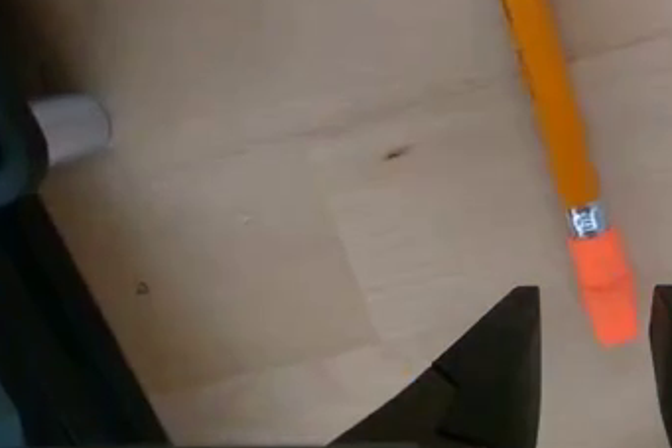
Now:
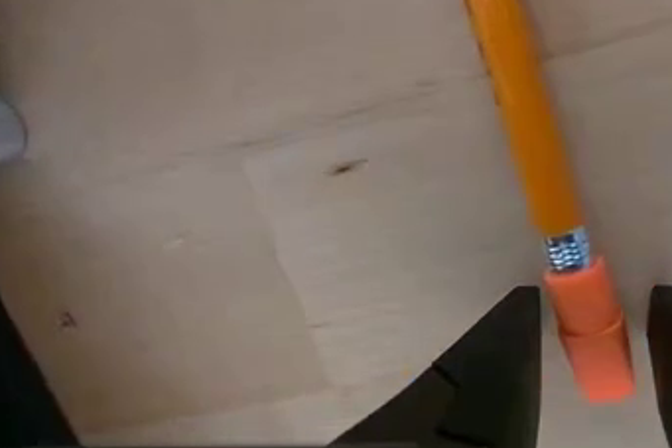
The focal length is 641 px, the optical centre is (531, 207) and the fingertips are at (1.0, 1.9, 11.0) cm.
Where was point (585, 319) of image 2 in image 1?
[601, 276]
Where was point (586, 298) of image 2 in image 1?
[601, 259]
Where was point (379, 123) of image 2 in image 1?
[426, 115]
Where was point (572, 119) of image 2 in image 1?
[591, 112]
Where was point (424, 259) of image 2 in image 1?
[462, 232]
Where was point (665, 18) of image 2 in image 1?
[668, 28]
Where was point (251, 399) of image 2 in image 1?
[304, 357]
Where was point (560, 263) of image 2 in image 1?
[581, 229]
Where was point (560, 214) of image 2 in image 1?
[582, 188]
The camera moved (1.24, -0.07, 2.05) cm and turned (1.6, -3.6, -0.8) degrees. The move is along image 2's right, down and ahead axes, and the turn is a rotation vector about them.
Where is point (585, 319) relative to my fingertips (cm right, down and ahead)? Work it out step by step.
Same point in image 1: (601, 276)
Lens distortion: small
With the camera's turn undone = (601, 276) rotated by (-1.6, 3.6, 0.8) degrees = (641, 296)
Parallax in x = 641 − 585 = 56 px
Pixels from centre = 641 − 531 = 110 px
Depth = (focal length × move right − pixels from centre × move ahead) ÷ parallax = (641 × 1.24 − 110 × 2.05) ÷ 56 = (794.84 − 225.5) ÷ 56 = 569.34 ÷ 56 = 10.2 cm
Right of the camera = (x − centre x) × depth ÷ focal length = (585 − 531) × 10.2 ÷ 641 = 0.9 cm
Down from the camera = (y − centre y) × depth ÷ focal length = (319 − 207) × 10.2 ÷ 641 = 1.8 cm
Offset = (right, down, depth) − fingertips = (0.9, 1.8, 10.2) − (1.0, 1.9, 11.0) = (-0.1, -0.1, -0.8) cm
Would the fingertips close on that exact spot? yes
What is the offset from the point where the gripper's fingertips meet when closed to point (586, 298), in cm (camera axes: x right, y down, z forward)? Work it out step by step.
Same point in image 1: (601, 259)
Lens distortion: small
With the camera's turn undone = (601, 259) rotated by (-1.6, 3.6, 0.8) degrees = (641, 279)
Parallax in x = 641 − 586 = 55 px
Pixels from centre = 641 − 531 = 110 px
Depth = (focal length × move right − pixels from centre × move ahead) ÷ parallax = (641 × 1.24 − 110 × 2.05) ÷ 55 = (794.84 − 225.5) ÷ 55 = 569.34 ÷ 55 = 10.4 cm
Right of the camera = (x − centre x) × depth ÷ focal length = (586 − 531) × 10.4 ÷ 641 = 0.9 cm
Down from the camera = (y − centre y) × depth ÷ focal length = (298 − 207) × 10.4 ÷ 641 = 1.5 cm
Offset = (right, down, depth) − fingertips = (0.9, 1.5, 10.4) − (1.0, 1.9, 11.0) = (-0.1, -0.4, -0.6) cm
Would the fingertips close on that exact spot? yes
